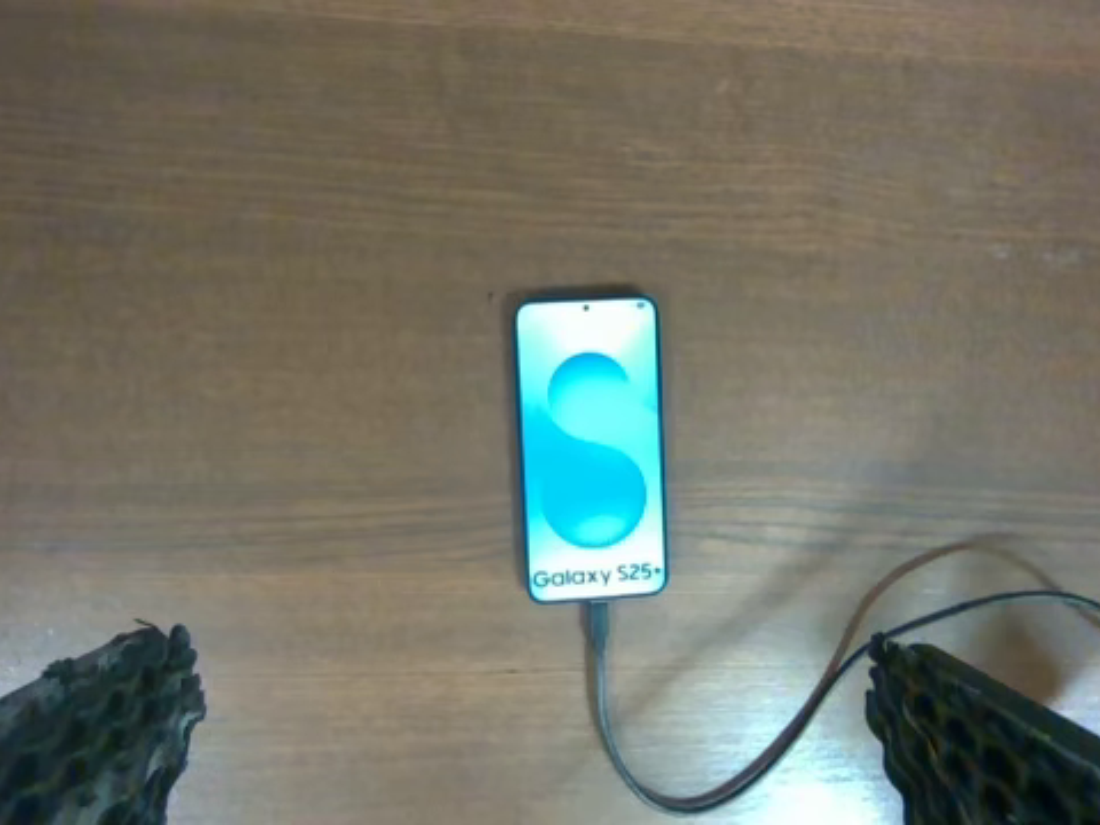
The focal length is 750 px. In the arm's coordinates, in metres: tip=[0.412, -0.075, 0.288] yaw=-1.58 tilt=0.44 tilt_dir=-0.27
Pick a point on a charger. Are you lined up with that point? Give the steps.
Charger: at (596, 674)
Where the gripper would land: (479, 457)
Error right in the image ~ 0.065 m
Error up in the image ~ -0.119 m
Image right, in the arm's axes = (cos(yaw), sin(yaw)) = (cos(-1.58), sin(-1.58)) = (-0.009, -1.000)
Image up, in the arm's axes = (-sin(yaw), cos(yaw)) = (1.000, -0.009)
Move = error right * image right + error up * image up = 0.065 * (-0.009, -1.000) + (-0.119) * (1.000, -0.009) = (-0.120, -0.064) m
Goal = tip + move = (0.412, -0.075) + (-0.120, -0.064) = (0.292, -0.139) m
Distance to move = sqrt((-0.120)**2 + (-0.064)**2) = 0.136 m
Lined up (within 0.02 m)? 0.136 >= 0.02, so no
